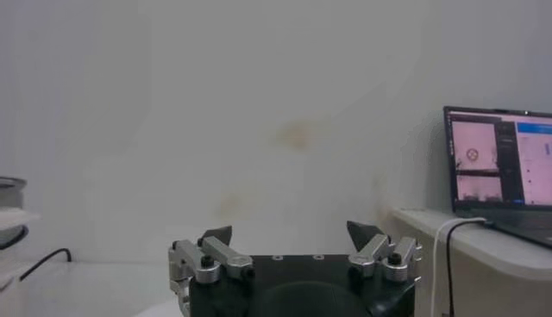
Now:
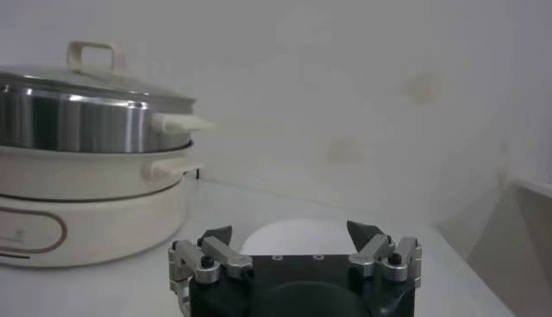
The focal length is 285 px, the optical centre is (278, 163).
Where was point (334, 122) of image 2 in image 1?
[218, 178]
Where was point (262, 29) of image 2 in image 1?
[130, 90]
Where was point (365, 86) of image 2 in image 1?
[243, 139]
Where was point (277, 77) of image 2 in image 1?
[152, 138]
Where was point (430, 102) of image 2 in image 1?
[306, 149]
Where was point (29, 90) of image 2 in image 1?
out of view
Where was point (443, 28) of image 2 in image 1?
[305, 82]
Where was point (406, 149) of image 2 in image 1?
[292, 195]
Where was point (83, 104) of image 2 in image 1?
out of view
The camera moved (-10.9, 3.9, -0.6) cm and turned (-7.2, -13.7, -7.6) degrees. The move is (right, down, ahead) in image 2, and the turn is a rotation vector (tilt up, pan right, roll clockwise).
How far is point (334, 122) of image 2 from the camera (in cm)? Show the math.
Same point in image 1: (218, 178)
Lens distortion: small
Without the rotation = (218, 178) rotated by (7.2, 13.7, 7.6) degrees = (288, 139)
Shift in x = 288 - 334 = -46 px
Pixels from centre = 288 - 278 = 10 px
Depth = (focal length × move right - pixels from centre × move ahead) / shift = (285 × (-10.9) - 10 × (-0.6)) / (-46) = (-3106.5 - (-6)) / (-46) = -3100.5 / (-46) = 67.4 cm
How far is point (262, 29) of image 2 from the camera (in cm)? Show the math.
Same point in image 1: (130, 90)
Lens distortion: small
Without the rotation = (130, 90) rotated by (7.2, 13.7, 7.6) degrees = (216, 44)
Shift in x = 216 - 262 = -46 px
Pixels from centre = 216 - 278 = -62 px
Depth = (focal length × move right - pixels from centre × move ahead) / shift = (285 × (-10.9) - (-62) × (-0.6)) / (-46) = (-3106.5 - 37.2) / (-46) = -3143.7 / (-46) = 68.3 cm
